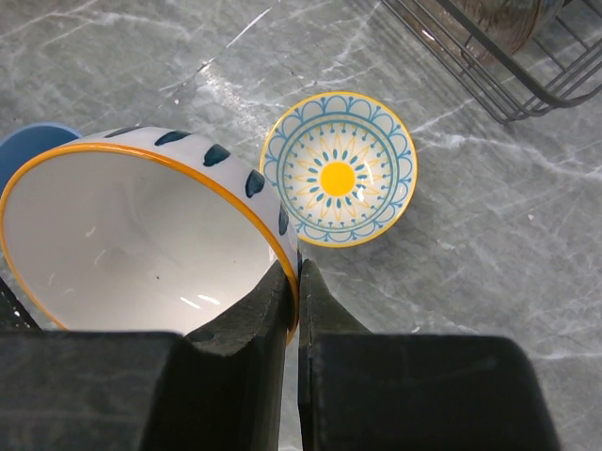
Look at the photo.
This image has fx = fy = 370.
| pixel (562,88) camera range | 35.9 centimetres |
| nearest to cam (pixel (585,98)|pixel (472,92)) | pixel (585,98) |
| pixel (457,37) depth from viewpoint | 35.3 centimetres |
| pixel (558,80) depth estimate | 35.9 centimetres |
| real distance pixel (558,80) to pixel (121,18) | 45.3 centimetres |
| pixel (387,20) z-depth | 37.5 centimetres |
